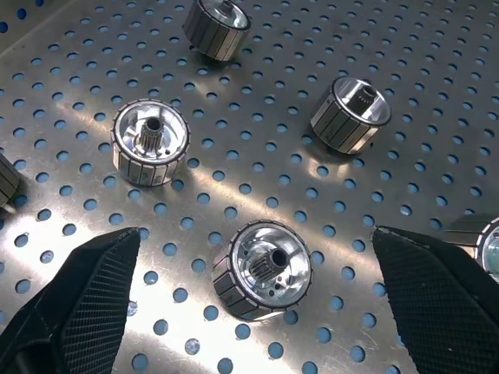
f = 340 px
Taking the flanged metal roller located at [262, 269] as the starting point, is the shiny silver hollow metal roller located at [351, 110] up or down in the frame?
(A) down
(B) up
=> (B) up
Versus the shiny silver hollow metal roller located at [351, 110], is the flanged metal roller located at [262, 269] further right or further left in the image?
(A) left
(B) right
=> (A) left
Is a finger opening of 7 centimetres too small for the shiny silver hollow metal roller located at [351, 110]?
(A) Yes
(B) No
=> (B) No
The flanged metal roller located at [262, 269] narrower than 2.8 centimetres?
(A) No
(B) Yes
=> (A) No
